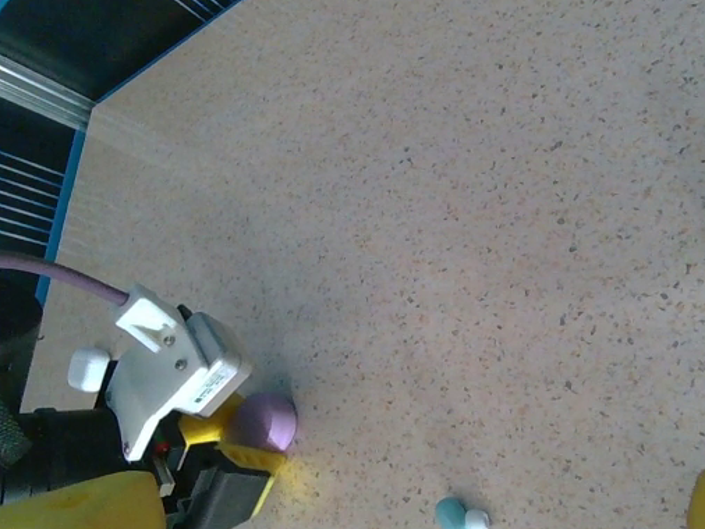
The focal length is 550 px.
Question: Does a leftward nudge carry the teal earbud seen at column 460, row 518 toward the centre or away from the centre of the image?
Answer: Toward the centre

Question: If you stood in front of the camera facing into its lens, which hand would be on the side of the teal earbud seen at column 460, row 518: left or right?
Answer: Left

